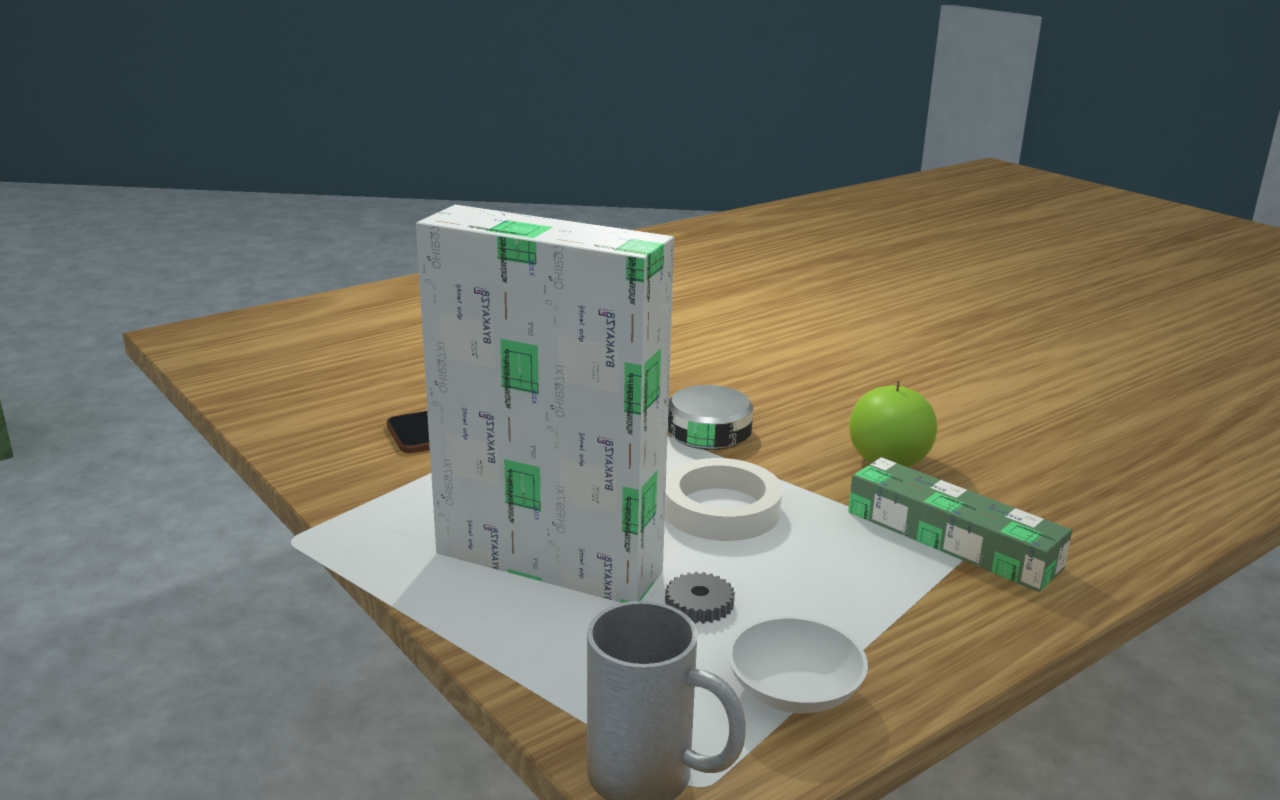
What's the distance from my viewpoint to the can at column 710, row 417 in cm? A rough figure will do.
113
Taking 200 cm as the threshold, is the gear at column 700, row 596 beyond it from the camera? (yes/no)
No.
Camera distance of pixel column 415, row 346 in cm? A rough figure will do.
137
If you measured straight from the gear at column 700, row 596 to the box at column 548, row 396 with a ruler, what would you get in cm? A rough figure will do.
19
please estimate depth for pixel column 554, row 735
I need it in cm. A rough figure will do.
77
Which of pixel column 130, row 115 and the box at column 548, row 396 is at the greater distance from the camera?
pixel column 130, row 115
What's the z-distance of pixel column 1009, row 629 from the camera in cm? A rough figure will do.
89
